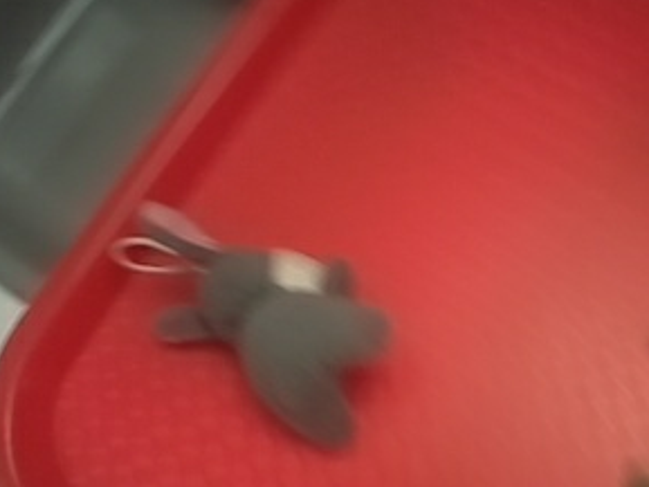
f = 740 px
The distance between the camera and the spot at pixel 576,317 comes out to 0.238 m.
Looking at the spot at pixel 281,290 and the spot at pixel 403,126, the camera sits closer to the spot at pixel 281,290.
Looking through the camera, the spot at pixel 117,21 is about 0.314 m away.
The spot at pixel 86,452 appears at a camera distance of 0.258 m.
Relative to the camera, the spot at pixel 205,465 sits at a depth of 0.248 m.
